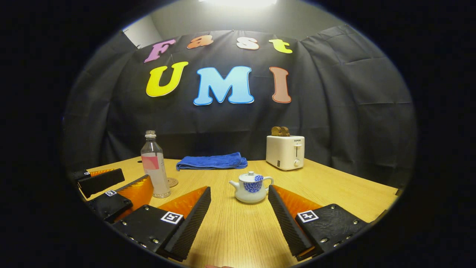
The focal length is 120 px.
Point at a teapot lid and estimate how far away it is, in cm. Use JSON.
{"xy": [248, 177], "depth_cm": 26.3}
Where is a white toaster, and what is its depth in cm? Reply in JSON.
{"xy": [285, 147], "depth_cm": 46.6}
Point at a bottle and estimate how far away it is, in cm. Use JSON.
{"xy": [151, 152], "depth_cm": 23.9}
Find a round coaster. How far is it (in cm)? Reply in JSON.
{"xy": [172, 181], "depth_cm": 34.5}
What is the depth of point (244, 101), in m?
0.671
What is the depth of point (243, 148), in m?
0.687
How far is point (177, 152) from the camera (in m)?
0.660
